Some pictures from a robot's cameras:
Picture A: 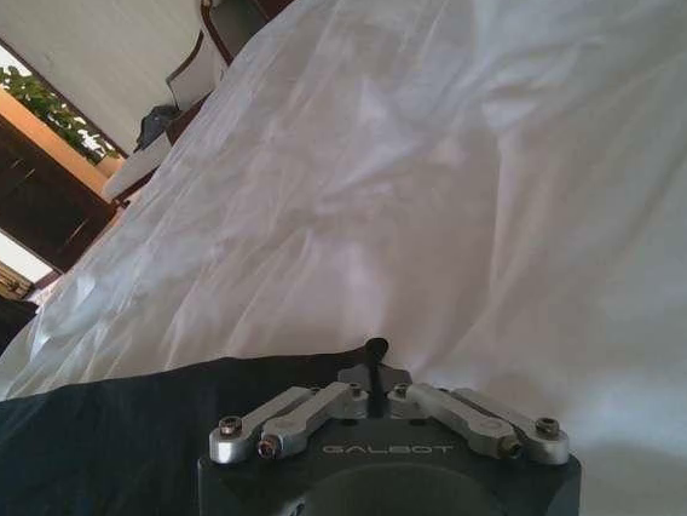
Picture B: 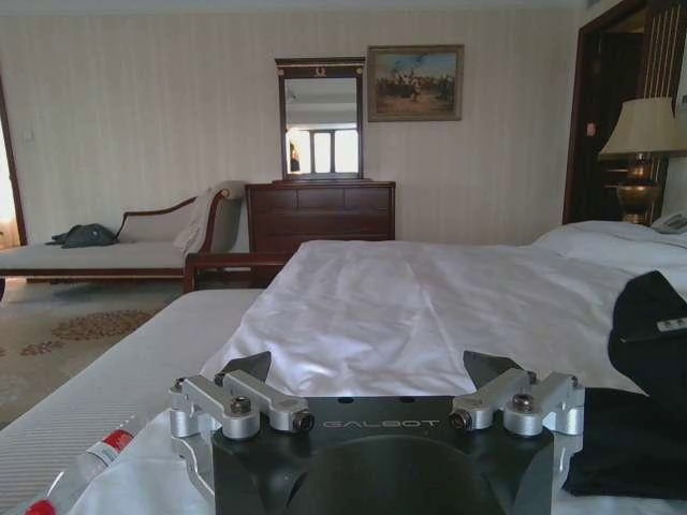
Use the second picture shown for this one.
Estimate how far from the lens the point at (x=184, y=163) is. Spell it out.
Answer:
Three hundred sixty-five centimetres.
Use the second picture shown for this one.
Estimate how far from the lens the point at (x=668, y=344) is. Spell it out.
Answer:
Thirty-seven centimetres.
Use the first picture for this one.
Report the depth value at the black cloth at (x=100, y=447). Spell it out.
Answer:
Thirty centimetres.
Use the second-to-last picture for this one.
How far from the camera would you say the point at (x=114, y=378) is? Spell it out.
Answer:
Thirty-six centimetres.
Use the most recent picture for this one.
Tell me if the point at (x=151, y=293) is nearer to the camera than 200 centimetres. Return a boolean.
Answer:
False
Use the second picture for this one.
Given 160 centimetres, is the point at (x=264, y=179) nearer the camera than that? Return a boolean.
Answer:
False
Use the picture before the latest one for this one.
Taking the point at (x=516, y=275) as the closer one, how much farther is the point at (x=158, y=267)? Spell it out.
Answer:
Thirty centimetres.
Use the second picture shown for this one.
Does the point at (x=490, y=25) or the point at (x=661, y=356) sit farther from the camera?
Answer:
The point at (x=490, y=25).
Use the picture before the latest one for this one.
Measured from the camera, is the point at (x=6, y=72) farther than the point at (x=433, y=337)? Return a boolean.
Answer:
True
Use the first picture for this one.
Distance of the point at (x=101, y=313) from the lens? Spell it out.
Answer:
Fifty-four centimetres.
